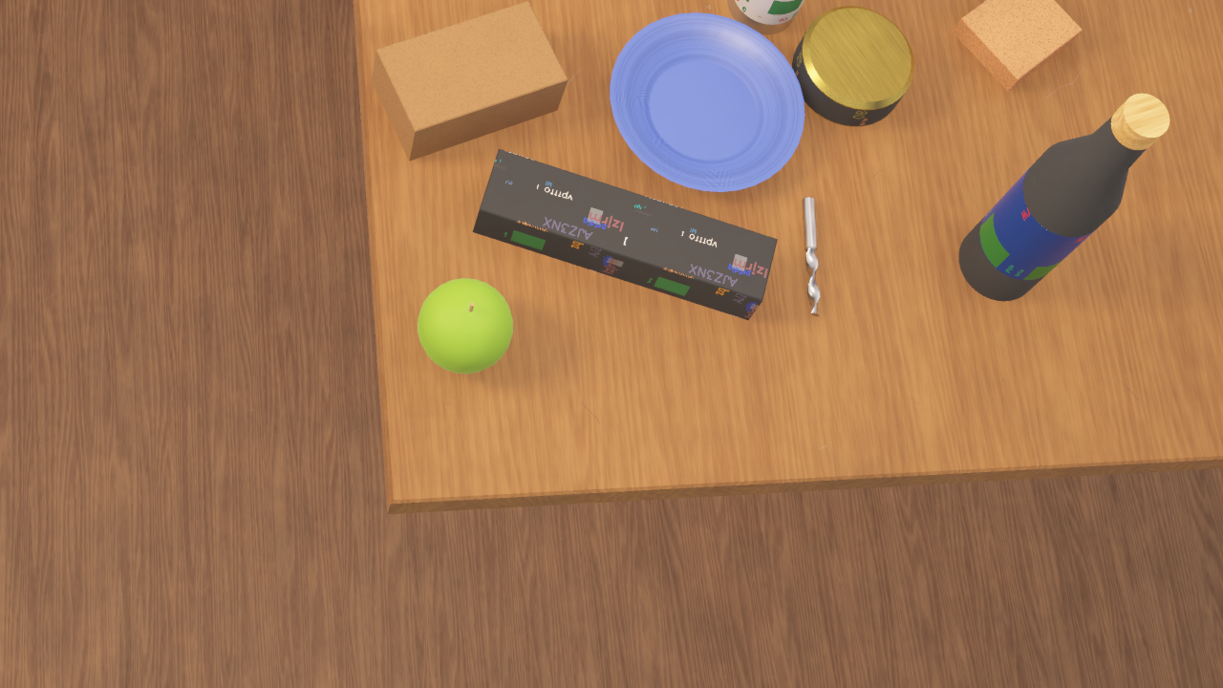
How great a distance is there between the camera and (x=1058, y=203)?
1152 millimetres

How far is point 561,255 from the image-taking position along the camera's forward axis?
122.0 cm

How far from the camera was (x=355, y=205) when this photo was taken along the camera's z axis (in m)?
2.198

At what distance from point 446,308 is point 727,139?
0.266 meters

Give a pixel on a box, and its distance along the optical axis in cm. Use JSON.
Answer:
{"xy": [625, 235], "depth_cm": 120.1}

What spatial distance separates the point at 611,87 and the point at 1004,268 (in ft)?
0.992

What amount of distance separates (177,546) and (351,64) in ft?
2.144

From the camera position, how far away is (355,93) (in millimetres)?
2252

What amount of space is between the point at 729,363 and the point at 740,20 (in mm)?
269

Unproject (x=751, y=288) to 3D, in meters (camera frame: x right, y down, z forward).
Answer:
(0.094, -0.038, 1.206)

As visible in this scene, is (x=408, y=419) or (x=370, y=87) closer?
(x=408, y=419)

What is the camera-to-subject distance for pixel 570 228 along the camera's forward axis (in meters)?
1.195

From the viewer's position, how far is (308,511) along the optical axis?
2055 millimetres

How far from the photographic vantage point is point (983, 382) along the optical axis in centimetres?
125.8

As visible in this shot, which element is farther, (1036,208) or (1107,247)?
(1107,247)

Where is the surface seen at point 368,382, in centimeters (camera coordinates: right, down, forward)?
(-28.9, 4.6, 212.3)

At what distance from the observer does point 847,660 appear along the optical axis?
6.948ft
